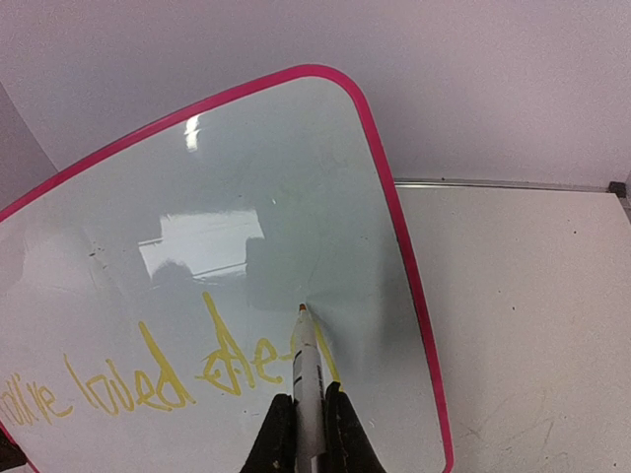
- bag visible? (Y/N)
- N
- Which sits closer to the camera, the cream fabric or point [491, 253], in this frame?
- no cream fabric in view
- What is the distance between the camera and the slim white marker pen?
- 10.7 cm
- Quick one: depth of point [27, 267]?
- 15.1 cm
- What's the distance to point [446, 176] from the camera position?
- 45.3 cm
